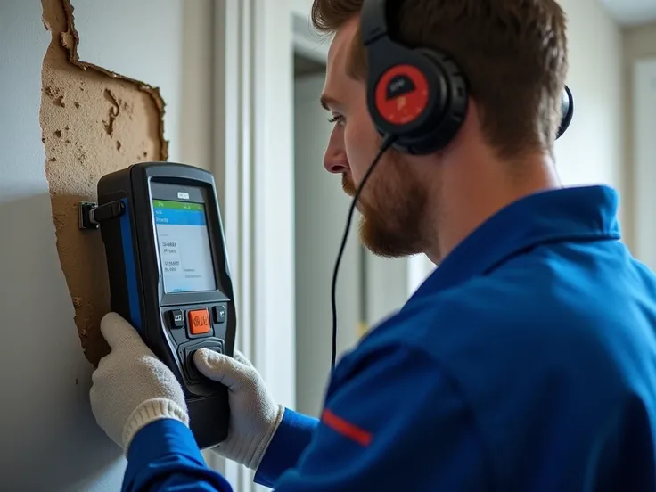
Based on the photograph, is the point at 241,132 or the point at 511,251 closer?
the point at 511,251

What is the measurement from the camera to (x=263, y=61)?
1074 mm

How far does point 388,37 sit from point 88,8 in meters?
0.41

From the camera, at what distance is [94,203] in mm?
829

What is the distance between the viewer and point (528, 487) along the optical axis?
18.5 inches

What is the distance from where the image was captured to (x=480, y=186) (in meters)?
0.62

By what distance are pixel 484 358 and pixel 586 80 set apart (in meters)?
2.35

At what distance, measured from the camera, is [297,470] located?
533mm

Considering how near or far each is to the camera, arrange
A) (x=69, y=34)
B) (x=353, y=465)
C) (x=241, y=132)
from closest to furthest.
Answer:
(x=353, y=465)
(x=69, y=34)
(x=241, y=132)

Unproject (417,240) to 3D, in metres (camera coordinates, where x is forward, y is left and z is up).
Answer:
(0.70, -0.09, 0.01)

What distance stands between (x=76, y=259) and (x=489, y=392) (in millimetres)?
545

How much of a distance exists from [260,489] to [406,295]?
25.3 inches

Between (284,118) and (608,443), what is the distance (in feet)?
2.67

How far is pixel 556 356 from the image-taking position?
47 cm

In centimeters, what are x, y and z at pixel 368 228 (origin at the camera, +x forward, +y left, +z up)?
(73, -4, 2)

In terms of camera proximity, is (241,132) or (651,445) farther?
(241,132)

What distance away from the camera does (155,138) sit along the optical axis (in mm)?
924

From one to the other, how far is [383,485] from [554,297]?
19 centimetres

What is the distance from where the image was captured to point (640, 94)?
9.61 ft

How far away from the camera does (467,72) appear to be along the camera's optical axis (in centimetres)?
62

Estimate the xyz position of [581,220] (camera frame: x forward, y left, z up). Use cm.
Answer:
(59, -22, 2)

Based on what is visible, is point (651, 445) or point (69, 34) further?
point (69, 34)

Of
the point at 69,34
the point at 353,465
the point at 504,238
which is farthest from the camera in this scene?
the point at 69,34
